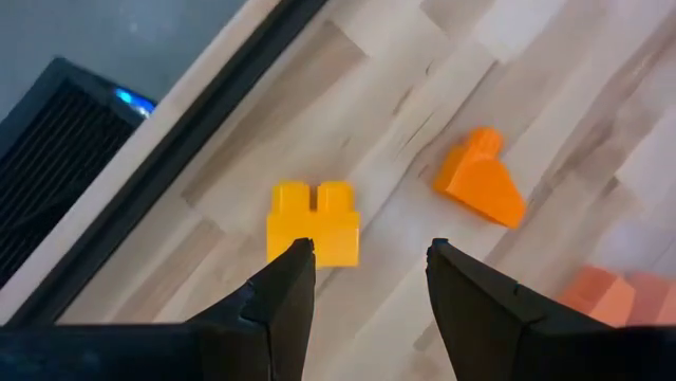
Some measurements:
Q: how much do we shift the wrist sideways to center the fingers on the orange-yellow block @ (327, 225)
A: My estimate is 20 millimetres to the left.
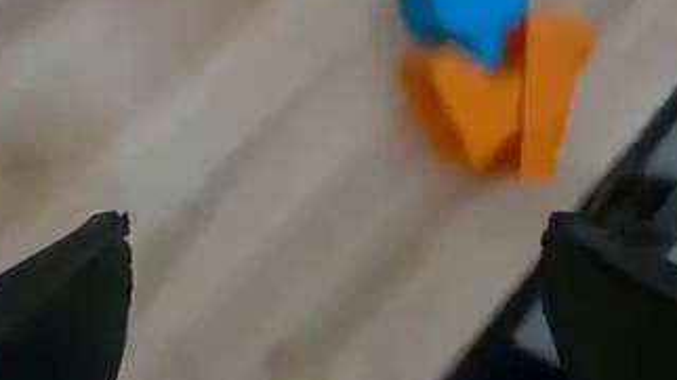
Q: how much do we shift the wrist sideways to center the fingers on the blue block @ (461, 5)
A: My estimate is 85 millimetres to the right.
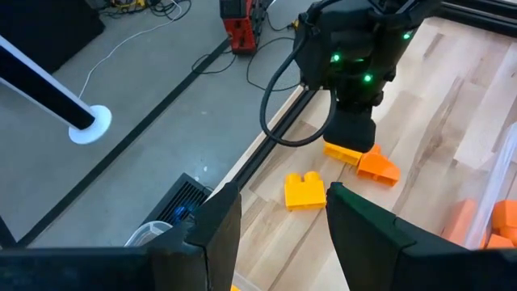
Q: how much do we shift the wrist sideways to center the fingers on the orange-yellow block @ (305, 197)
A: My estimate is 61 millimetres to the right.
